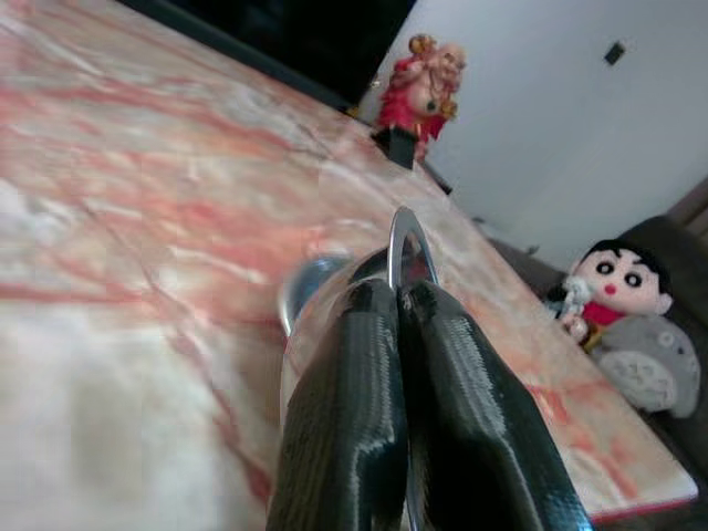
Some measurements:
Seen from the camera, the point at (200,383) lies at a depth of 0.24 metres.
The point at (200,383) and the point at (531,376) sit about 0.35 metres from each other.
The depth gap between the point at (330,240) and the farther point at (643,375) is 0.83 metres.
